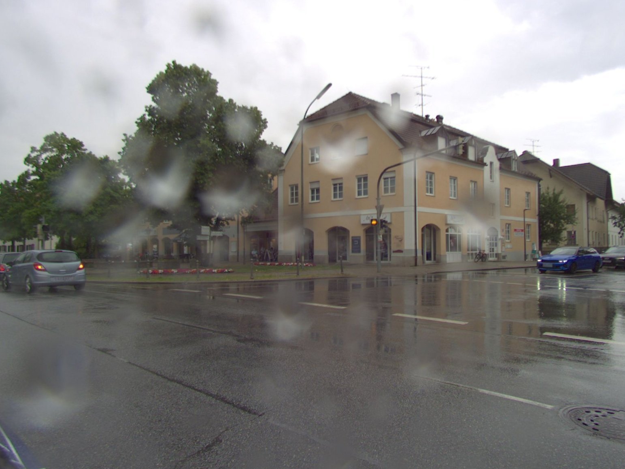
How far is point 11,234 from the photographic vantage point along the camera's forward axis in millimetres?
48292

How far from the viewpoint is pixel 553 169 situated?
2022 inches

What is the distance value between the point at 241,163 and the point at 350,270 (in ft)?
31.4

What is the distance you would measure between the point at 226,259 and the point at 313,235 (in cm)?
1311

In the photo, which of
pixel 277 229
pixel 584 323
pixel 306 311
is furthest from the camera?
pixel 584 323

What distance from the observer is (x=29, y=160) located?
46.3m

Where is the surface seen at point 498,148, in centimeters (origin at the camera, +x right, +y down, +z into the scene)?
(1933, -876, 4147)

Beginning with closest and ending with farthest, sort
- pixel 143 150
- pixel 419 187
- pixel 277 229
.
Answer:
1. pixel 143 150
2. pixel 419 187
3. pixel 277 229

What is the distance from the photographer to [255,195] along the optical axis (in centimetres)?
2793

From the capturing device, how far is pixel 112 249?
60.3 m

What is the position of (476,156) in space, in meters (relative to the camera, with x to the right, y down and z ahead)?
(13.57, -6.23, 33.06)

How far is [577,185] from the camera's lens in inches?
1949

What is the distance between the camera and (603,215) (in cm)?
5937

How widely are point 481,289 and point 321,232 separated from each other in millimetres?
13992

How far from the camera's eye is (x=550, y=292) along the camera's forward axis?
841 inches

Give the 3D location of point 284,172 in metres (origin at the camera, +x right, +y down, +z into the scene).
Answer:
(-2.36, -5.15, 34.79)

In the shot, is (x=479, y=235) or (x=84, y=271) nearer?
(x=84, y=271)

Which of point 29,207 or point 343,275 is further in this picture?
point 29,207

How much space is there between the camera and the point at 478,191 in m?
32.9

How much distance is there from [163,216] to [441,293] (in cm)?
2017

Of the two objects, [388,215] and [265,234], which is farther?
[265,234]

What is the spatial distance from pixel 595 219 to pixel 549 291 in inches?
1647

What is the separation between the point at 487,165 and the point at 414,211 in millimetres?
11167
